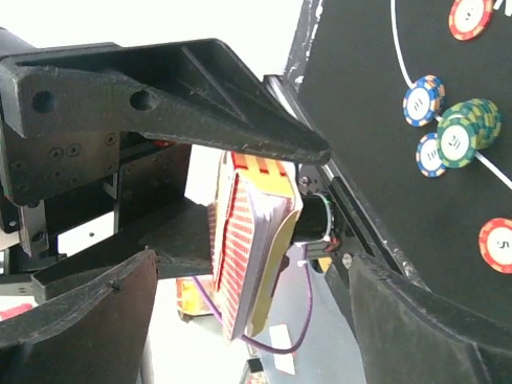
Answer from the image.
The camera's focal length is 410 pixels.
Input: side-to-side offset of the red-and-cream round chip located at column 505, row 242 from fingertips
A. 18.4 cm to the left B. 18.4 cm to the right
Output: B
Input: How far does the hand have to reach forward to get level with the red-and-cream round chip located at column 505, row 242?
A. 1.8 cm B. 9.2 cm C. 5.4 cm D. 3.1 cm
Output: B
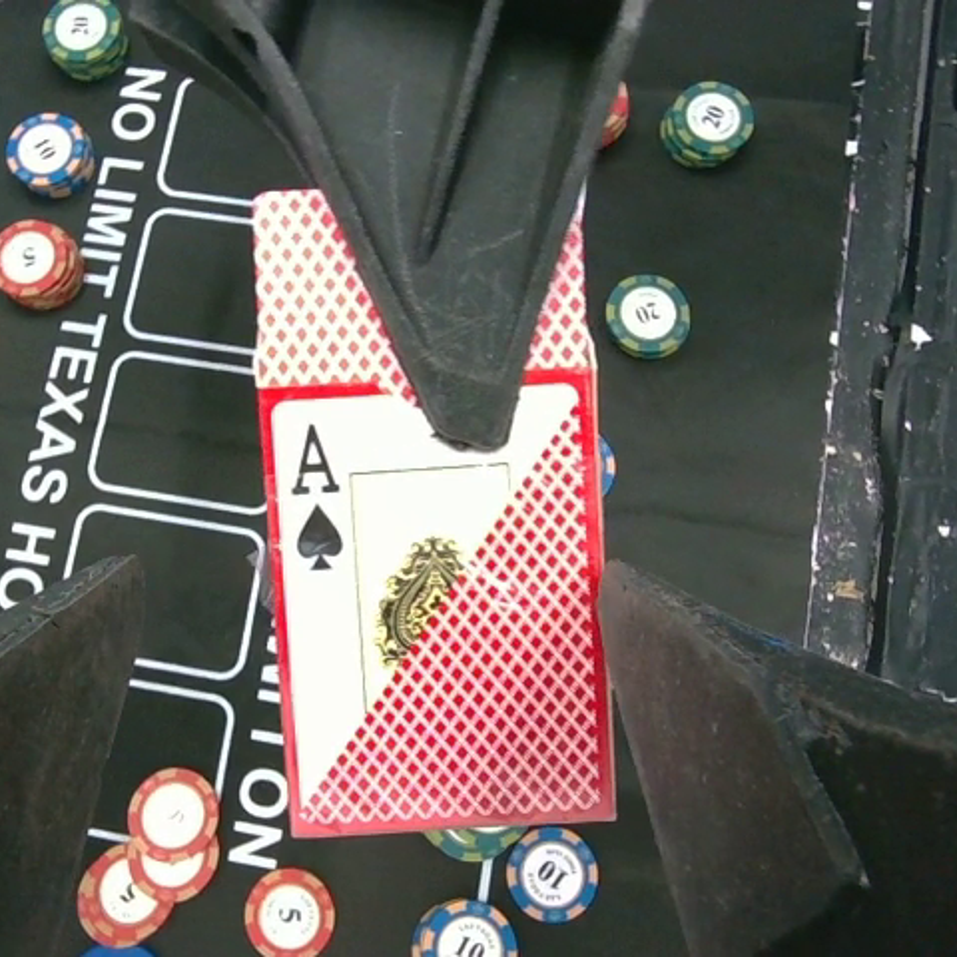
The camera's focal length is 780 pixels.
Input: side-to-side offset of the red-and-cream round chip located at column 290, row 912 from fingertips
A. 3.8 cm to the right B. 3.8 cm to the left
Output: B
Input: How far does the hand have to reach forward to get level with the blue chip located at column 551, row 872?
Output: 0.7 cm.
